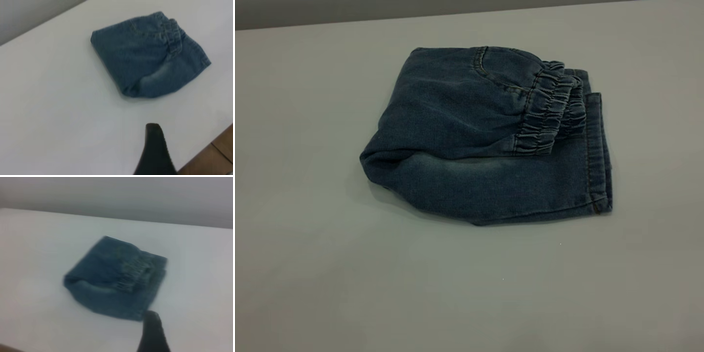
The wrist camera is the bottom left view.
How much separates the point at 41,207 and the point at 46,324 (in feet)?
2.20

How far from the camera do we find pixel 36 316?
1.993 feet

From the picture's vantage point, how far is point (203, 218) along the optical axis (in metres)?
0.82

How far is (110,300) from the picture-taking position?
1.959ft

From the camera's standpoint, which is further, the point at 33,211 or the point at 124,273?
the point at 33,211

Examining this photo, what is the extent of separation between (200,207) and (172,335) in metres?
0.79

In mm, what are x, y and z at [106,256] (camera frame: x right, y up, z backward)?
(-22, 30, -655)

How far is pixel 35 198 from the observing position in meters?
1.04

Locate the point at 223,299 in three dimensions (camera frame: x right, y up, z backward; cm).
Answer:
(28.9, -8.6, -59.0)

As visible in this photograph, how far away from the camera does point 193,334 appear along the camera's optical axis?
0.54m

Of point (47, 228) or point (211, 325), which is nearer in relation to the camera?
point (211, 325)

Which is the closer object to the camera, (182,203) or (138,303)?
(138,303)

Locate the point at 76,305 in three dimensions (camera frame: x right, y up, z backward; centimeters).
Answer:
(-10.4, -10.9, -62.0)

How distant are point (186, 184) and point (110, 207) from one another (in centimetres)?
31.2

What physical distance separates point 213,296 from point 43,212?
0.76 metres

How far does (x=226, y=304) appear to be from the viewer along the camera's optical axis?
57.9 centimetres

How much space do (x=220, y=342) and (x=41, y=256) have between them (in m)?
0.60

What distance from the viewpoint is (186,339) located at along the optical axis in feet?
1.73

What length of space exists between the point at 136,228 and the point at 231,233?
0.32 meters

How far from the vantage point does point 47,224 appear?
91.2cm

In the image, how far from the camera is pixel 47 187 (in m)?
0.96
